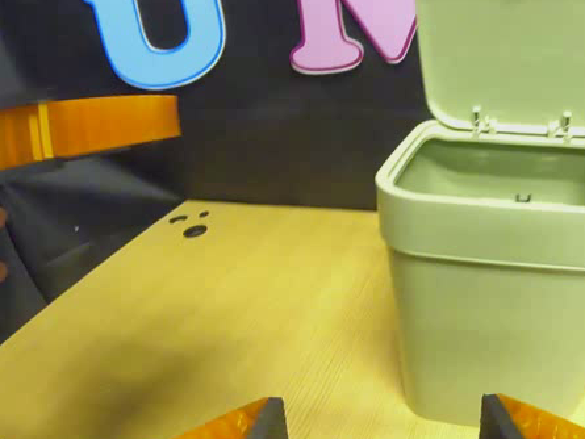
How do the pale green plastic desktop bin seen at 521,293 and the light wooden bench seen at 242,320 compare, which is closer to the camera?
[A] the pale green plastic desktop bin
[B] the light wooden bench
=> A
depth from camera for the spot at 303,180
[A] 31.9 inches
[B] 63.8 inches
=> A
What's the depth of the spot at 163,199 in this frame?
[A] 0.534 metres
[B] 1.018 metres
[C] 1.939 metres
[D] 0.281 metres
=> B
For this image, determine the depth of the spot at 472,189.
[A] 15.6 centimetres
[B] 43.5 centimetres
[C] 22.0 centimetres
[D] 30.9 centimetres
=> B
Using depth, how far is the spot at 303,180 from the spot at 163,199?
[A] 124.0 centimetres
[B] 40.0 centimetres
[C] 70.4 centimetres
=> B
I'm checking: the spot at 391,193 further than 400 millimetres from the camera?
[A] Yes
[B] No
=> B
